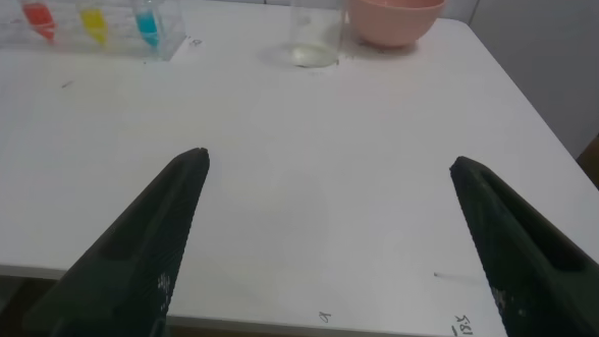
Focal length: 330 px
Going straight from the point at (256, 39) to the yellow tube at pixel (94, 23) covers 22 cm.
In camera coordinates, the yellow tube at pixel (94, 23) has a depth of 46 cm.
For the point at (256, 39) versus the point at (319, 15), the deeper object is the point at (256, 39).
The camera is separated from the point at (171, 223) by 9 cm.
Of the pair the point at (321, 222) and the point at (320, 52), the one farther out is the point at (320, 52).
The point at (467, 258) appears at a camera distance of 25 cm.
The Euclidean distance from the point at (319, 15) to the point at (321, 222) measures 30 cm.
